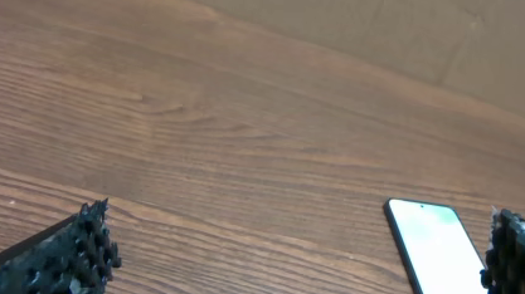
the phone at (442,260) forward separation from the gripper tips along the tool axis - 6.6 in.
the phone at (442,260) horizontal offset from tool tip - 4.5 in to the right.
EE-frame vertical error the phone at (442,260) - 7.9 in down.
